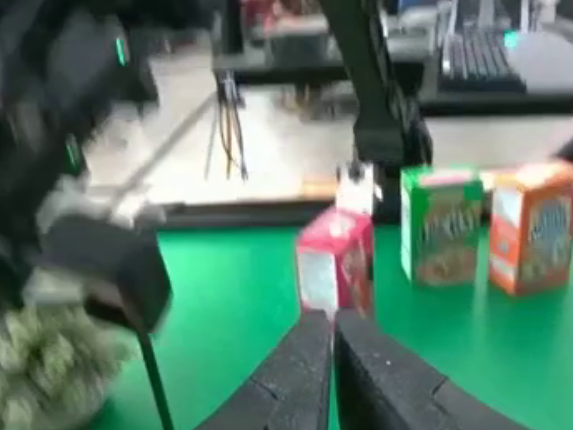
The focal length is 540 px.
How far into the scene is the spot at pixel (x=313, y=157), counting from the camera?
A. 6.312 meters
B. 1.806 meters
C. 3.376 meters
C
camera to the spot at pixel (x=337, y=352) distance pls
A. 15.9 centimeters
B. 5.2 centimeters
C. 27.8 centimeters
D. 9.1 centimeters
D
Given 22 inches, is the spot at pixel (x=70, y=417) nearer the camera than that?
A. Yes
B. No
A
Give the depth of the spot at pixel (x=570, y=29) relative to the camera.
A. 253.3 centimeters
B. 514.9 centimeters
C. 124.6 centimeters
B
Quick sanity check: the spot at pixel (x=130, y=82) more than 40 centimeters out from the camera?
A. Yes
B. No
B
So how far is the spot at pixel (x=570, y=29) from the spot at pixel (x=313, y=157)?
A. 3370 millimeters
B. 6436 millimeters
A
